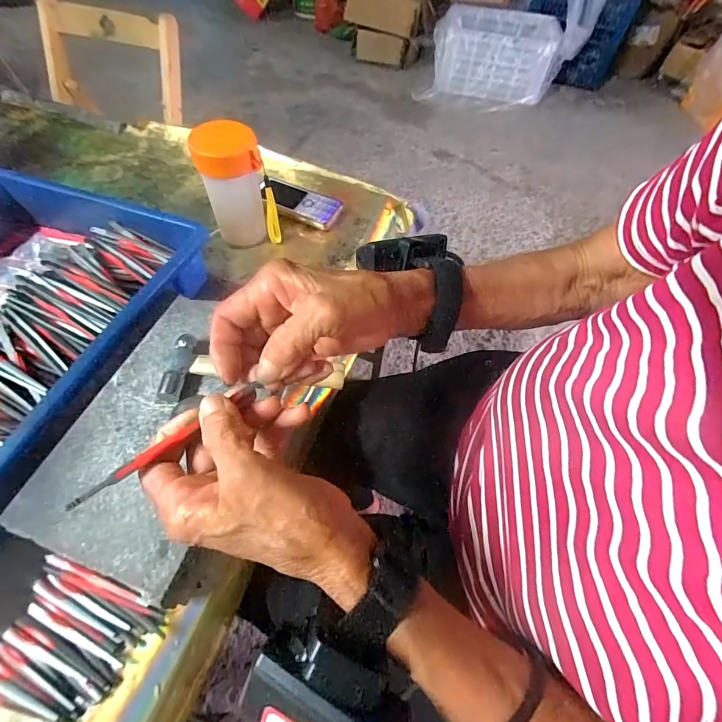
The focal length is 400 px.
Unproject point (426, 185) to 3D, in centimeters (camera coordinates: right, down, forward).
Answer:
(25.4, -68.4, 153.9)

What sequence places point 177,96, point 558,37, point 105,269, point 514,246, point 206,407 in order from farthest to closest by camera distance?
point 558,37 → point 514,246 → point 177,96 → point 105,269 → point 206,407

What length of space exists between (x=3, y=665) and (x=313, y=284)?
329 millimetres

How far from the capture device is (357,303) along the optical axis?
21.9cm

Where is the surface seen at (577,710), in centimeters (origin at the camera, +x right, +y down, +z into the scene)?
(9.9, 16.0, 18.7)

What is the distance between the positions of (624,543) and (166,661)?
0.312 meters

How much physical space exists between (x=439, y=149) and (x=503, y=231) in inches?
20.94

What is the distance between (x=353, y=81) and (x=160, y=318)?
6.882 feet

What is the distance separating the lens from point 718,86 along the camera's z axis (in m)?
1.645

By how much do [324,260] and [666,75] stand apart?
8.285ft

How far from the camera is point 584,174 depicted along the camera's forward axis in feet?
5.271

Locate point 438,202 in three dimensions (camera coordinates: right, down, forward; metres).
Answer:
(0.291, -0.598, 1.486)

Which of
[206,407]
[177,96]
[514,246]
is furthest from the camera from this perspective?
[514,246]

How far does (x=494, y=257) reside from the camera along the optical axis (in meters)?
1.354

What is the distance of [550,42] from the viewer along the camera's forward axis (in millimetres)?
1718

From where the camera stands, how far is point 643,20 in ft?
5.973

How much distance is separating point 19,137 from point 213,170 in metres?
0.454

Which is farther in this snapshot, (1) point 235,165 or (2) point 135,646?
(1) point 235,165

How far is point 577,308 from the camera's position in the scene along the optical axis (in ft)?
1.061

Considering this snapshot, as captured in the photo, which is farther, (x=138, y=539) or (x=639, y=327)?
(x=138, y=539)

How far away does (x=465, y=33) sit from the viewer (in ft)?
5.850

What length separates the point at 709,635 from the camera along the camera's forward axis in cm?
15.2

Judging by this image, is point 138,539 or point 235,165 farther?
point 235,165
